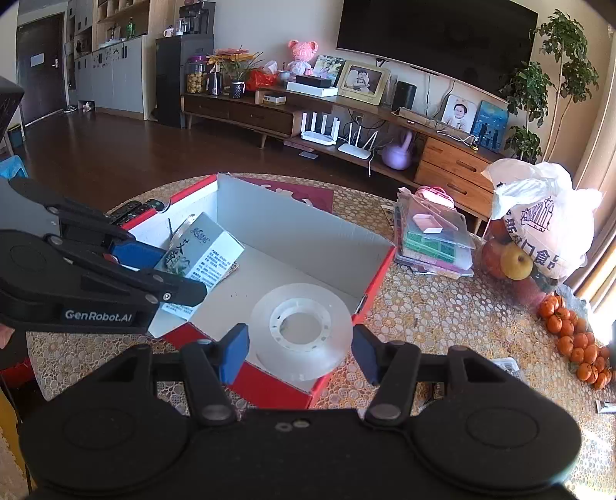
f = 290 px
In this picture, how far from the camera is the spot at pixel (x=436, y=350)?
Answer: 34.8 cm
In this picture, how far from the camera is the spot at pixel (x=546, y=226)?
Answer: 31.6 cm
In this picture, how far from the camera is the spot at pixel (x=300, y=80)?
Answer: 161.6 cm
